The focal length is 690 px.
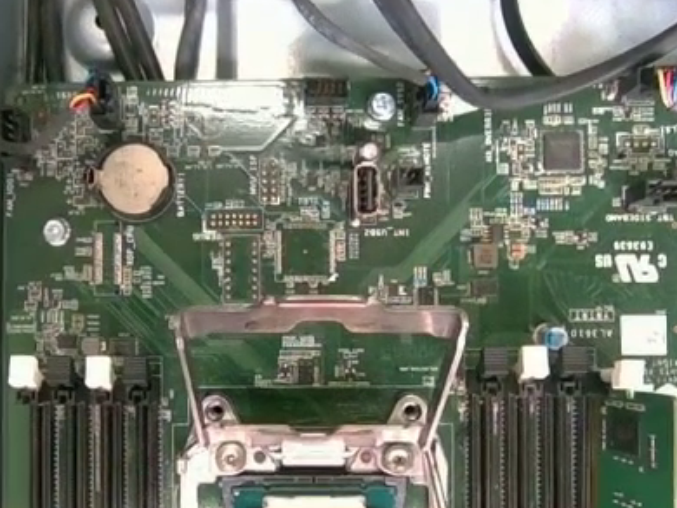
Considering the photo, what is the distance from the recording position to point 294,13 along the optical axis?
22.2 cm

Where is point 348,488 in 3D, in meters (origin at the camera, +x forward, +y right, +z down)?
(0.187, 0.003, 0.065)

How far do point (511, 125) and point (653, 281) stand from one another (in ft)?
0.198

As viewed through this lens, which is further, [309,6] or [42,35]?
[42,35]

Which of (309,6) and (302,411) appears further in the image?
(302,411)

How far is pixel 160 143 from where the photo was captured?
201 millimetres

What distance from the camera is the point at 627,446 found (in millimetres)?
179

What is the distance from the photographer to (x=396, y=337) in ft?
0.652

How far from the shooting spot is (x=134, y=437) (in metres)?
0.188

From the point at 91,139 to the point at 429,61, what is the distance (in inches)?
3.86

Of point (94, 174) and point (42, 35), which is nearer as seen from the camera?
point (94, 174)

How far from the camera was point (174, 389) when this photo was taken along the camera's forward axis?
19.2cm

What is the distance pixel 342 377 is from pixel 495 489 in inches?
2.09

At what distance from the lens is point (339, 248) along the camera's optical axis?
200 millimetres

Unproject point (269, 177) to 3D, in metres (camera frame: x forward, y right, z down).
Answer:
(0.201, -0.020, -0.022)

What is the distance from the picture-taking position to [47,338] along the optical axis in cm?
19.1
